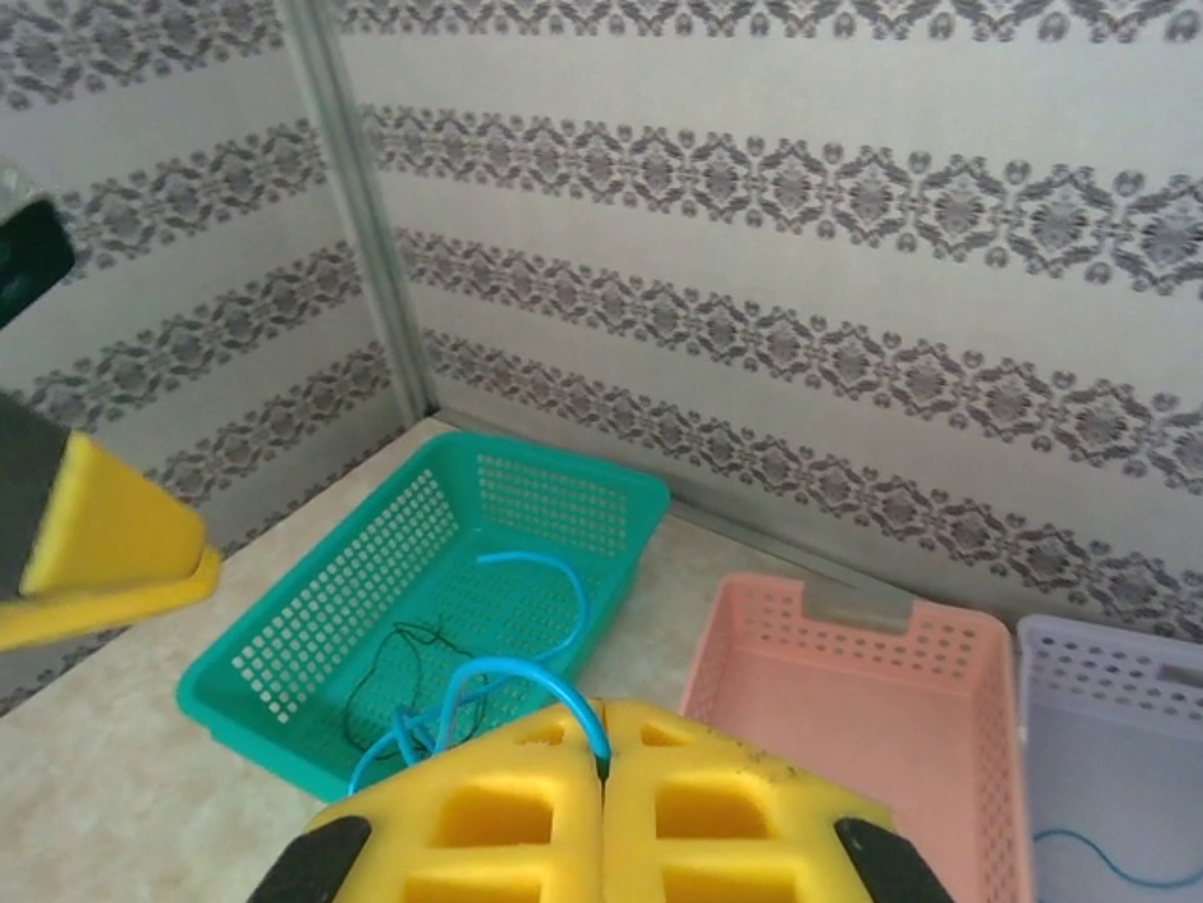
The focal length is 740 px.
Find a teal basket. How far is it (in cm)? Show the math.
Pixel: (303, 681)
Opposite edges: (274, 771), (603, 462)
Apparent span = √((603 - 274)² + (771 - 462)²) = 451 px
Actual span ≈ 35.9 cm
Depth = focal length × actual span / apparent span = 740 × 35.9 / 451 = 58.9 cm
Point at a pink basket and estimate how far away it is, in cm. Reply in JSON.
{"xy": [899, 715], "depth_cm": 56.8}
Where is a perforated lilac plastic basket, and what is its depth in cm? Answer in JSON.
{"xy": [1109, 697], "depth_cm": 53.9}
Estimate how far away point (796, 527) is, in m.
0.740
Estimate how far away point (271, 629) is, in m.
0.593
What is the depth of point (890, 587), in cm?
69.6
